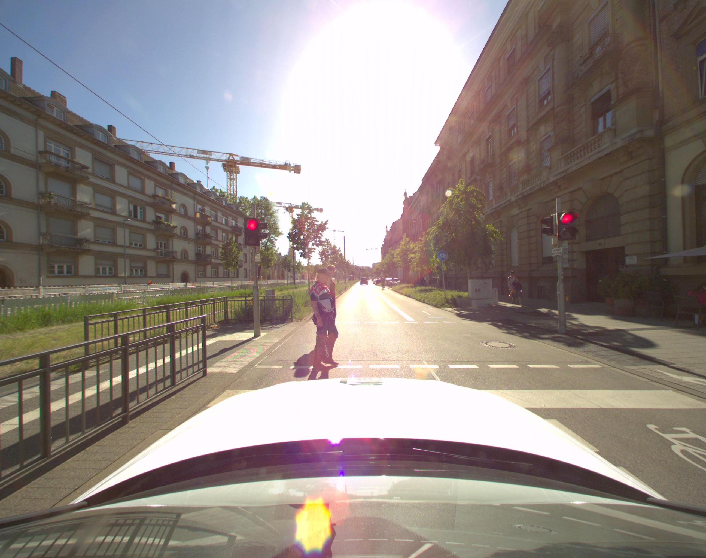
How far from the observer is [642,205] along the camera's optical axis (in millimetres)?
9729

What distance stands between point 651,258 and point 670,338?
5.17 meters

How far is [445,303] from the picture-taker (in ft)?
47.9

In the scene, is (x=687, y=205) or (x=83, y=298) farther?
(x=83, y=298)

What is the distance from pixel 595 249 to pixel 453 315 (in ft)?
25.8

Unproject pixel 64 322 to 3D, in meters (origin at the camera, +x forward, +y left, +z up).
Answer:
(10.83, 12.03, -1.83)

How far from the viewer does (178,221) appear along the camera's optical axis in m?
36.1

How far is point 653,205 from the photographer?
9.46 m

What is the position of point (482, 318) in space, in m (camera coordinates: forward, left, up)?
(9.88, -4.67, -1.53)

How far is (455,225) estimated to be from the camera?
16677 mm

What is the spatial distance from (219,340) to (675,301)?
39.7ft

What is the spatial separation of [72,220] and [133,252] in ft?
20.5

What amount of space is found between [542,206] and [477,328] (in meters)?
11.1

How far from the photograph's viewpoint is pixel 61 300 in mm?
12227

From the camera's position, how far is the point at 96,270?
2497 centimetres

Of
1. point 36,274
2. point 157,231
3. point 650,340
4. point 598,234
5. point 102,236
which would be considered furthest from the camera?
point 157,231

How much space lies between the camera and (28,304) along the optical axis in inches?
436

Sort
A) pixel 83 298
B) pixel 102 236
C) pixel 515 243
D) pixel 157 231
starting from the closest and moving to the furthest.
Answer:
pixel 83 298, pixel 515 243, pixel 102 236, pixel 157 231

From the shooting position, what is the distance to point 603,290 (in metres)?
9.69

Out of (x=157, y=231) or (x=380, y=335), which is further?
(x=157, y=231)

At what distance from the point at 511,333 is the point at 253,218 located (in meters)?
7.81

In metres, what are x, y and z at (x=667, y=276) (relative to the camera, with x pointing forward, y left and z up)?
(9.14, -10.72, 0.01)

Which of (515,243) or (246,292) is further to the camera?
(246,292)
